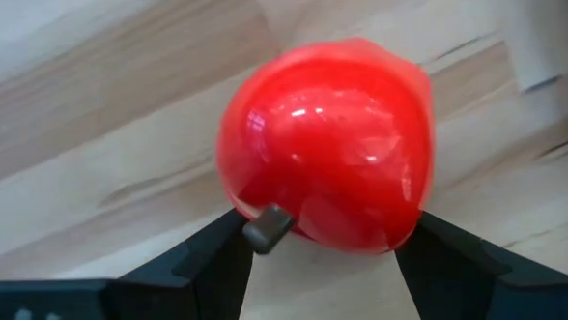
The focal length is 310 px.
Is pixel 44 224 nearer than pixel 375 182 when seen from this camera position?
No

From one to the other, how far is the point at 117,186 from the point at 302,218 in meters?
0.087

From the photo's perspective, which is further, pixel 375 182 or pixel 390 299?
pixel 390 299

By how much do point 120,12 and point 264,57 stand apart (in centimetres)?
5.6

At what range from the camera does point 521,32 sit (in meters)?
0.106

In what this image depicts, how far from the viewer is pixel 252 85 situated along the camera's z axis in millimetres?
82

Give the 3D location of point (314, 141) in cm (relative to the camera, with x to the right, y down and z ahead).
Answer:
(0.7, -0.4, 7.0)

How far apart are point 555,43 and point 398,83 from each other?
0.246 ft

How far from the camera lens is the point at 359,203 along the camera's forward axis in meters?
0.071

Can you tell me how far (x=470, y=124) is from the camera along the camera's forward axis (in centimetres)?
11.2

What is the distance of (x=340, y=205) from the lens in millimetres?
72

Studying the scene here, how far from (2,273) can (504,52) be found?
0.716 feet

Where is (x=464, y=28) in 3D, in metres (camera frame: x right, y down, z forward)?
(0.063, -0.046, 0.107)

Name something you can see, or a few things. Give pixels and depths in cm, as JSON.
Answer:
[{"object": "red fruit", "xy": [326, 144], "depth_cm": 7.0}]

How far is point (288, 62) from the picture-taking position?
81mm

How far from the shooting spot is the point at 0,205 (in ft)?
0.436

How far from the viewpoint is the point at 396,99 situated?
0.244ft

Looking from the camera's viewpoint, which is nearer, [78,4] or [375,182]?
[375,182]
